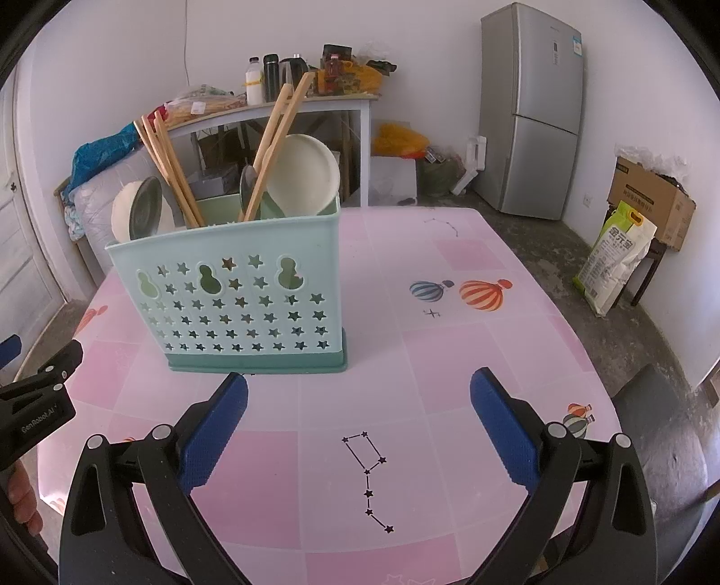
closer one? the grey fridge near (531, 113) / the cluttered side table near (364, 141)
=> The cluttered side table.
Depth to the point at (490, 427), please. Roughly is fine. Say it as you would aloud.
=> Eight centimetres.
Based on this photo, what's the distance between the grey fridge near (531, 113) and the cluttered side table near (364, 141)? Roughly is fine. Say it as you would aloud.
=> One hundred thirty-two centimetres.
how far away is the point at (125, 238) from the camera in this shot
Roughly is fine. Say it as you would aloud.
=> Fifteen centimetres.
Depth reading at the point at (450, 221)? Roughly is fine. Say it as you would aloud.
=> Forty-nine centimetres.
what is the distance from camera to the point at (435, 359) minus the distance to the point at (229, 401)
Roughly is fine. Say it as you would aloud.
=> Seventeen centimetres.
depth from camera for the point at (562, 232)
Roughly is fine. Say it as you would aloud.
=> One hundred sixty-five centimetres.
